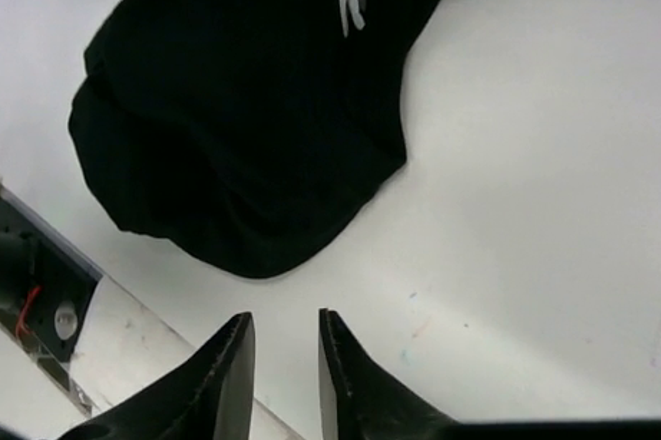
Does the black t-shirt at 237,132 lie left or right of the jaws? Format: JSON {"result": "left"}
